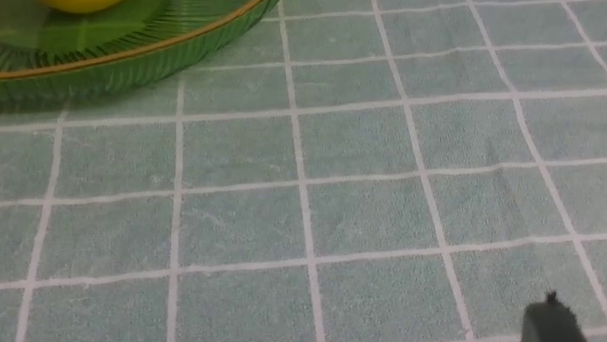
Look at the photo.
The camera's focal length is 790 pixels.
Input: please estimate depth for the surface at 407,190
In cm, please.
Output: 30.6
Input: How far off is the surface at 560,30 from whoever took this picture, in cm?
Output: 38.4
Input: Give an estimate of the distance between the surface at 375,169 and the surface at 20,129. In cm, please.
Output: 15.0
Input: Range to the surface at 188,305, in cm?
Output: 26.7
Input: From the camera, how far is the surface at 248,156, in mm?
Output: 322
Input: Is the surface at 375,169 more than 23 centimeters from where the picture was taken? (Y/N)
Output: Y
